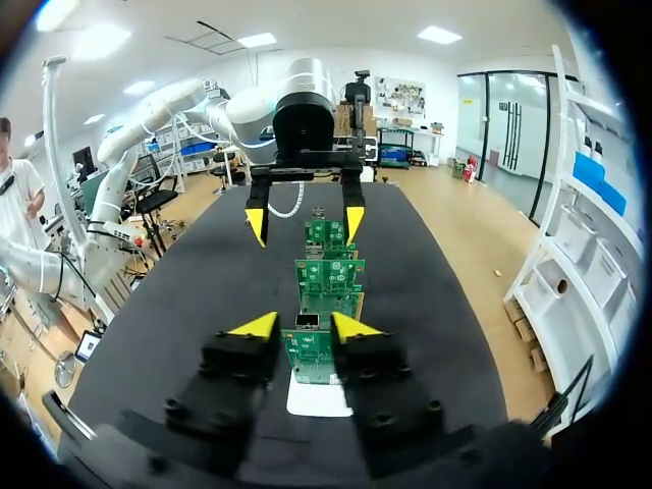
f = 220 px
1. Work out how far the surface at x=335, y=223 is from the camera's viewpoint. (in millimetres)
The surface at x=335, y=223 sits about 262 millimetres away.
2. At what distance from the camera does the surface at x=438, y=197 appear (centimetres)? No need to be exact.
That's 248 centimetres.
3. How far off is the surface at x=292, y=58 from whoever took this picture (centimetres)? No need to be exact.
296 centimetres.
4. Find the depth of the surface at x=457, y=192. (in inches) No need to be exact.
Roughly 104 inches.
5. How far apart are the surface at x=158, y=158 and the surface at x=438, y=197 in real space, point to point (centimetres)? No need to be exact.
Best guess: 427 centimetres.
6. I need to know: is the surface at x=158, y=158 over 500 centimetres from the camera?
no
